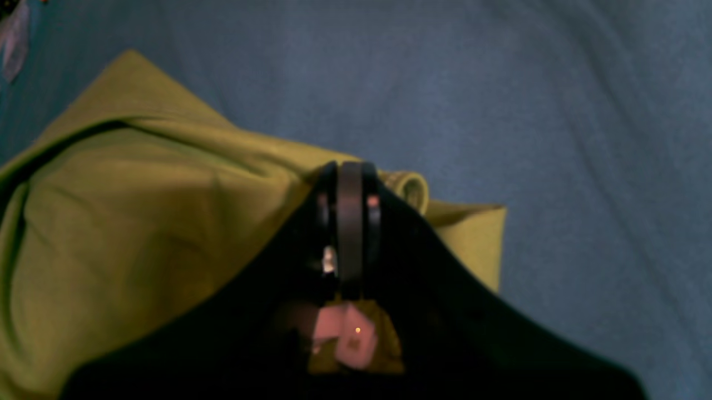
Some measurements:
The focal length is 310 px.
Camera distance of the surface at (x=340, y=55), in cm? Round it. I'd say 13 cm.
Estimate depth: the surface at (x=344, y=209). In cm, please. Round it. I'd say 9 cm.
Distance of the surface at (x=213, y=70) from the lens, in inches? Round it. 6 in.
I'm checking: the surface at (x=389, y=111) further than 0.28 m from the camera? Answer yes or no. No.
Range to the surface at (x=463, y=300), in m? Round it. 0.06 m.
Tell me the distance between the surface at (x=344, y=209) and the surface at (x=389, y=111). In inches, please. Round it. 2 in
